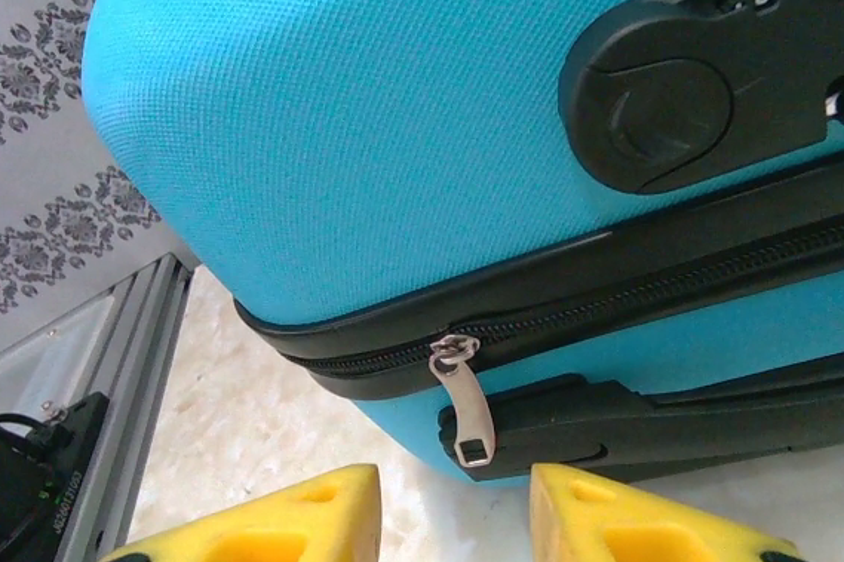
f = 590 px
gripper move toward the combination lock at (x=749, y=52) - Right: 4.4 centimeters, then up: 6.4 centimeters, then forward: 2.5 centimeters
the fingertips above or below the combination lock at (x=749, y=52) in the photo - Below
